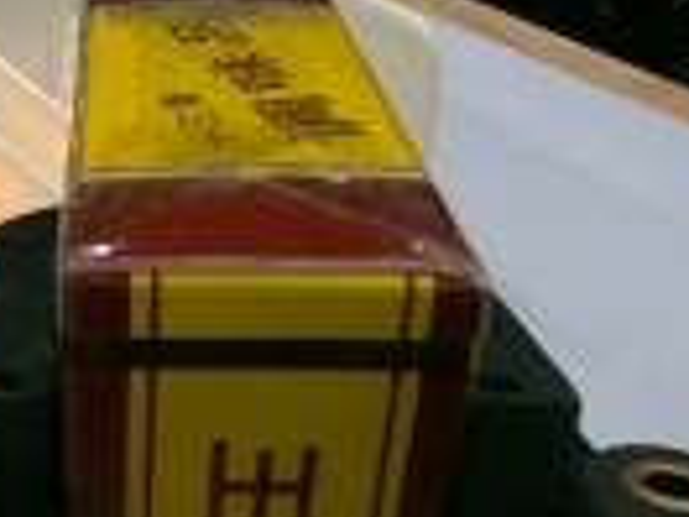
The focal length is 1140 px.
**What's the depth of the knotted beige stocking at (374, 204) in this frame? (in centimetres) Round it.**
There isn't a knotted beige stocking in this view.

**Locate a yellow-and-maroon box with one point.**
(258, 399)

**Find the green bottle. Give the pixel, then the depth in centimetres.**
I'd need a view that shows the green bottle, and this one doesn't.

